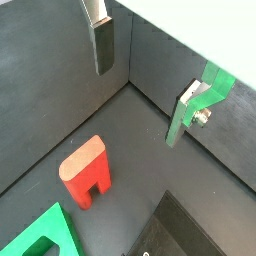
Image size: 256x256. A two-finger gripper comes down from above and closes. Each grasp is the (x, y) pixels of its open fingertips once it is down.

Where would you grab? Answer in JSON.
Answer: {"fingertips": [[62, 191], [108, 151]]}

